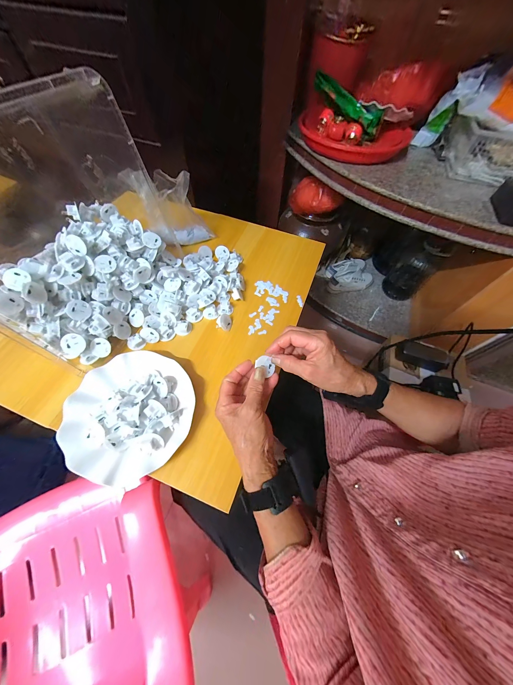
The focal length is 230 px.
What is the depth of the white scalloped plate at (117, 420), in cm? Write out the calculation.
Edges: (126, 352), (126, 491)
Actual size ≈ 20.5 cm
Apparent size = 491 − 352 = 139 px
Distance from the camera = focal length × actual size ÷ apparent size = 230 × 20.5 ÷ 139 = 33.9 cm
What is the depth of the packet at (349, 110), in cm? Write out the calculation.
Edges: (313, 85), (381, 125)
Actual size ≈ 24.5 cm
Apparent size = √((381 − 313)² + (125 − 85)²) = 79 px
Distance from the camera = focal length × actual size ÷ apparent size = 230 × 24.5 ÷ 79 = 71.3 cm
